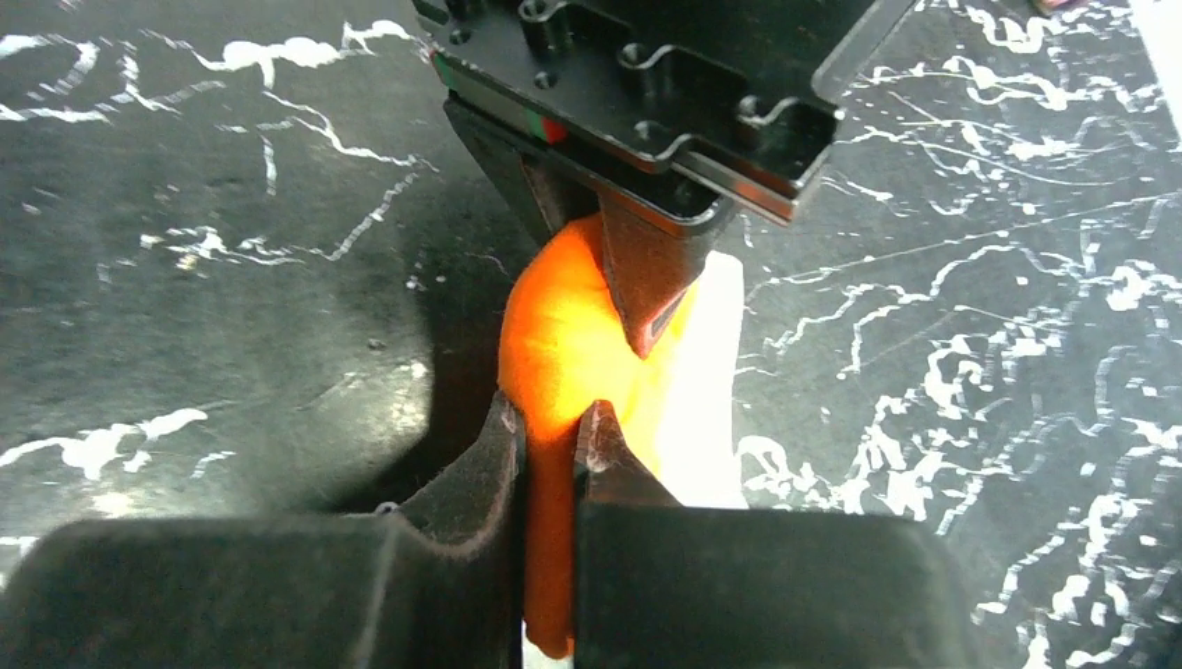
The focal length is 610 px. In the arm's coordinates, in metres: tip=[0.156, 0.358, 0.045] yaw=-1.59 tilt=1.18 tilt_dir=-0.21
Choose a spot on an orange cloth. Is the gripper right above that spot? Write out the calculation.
Orange cloth: pixel (572, 365)
Where the gripper would land: (516, 427)
Offset right in the image ≈ -0.005 m, after correcting for the viewing angle (in raw pixels, the point is right of the landing spot)
Offset up in the image ≈ 0.008 m
Image right, in the arm's axes = (cos(yaw), sin(yaw)) = (cos(-1.59), sin(-1.59)) = (-0.019, -1.000)
Image up, in the arm's axes = (-sin(yaw), cos(yaw)) = (1.000, -0.019)
Move = offset right · image right + offset up · image up = -0.005 · (-0.019, -1.000) + 0.008 · (1.000, -0.019) = (0.008, 0.005) m
Target = tip + move = (0.156, 0.358) + (0.008, 0.005) = (0.164, 0.363) m
Distance to move = √(0.008² + 0.005²) = 0.009 m
Lined up (within 0.02 m)? 0.009 < 0.02, so yes
